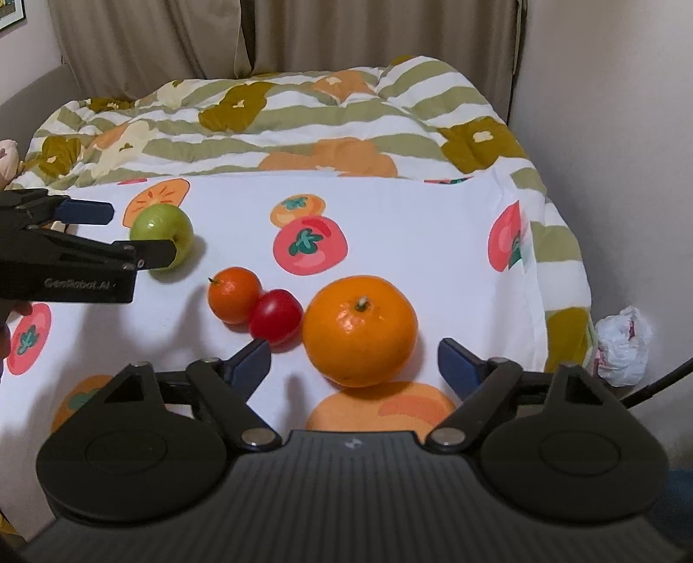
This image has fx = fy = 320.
Query: Need depth of the red cherry tomato at x=276, y=317 from the camera. Answer in meters. Round it.
Result: about 0.18 m
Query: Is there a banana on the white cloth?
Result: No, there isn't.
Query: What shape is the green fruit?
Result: The green fruit is round.
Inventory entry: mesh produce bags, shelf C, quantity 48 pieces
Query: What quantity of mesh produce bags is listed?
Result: The listed quantity is 48 pieces.
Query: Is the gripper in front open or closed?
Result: The gripper is open.
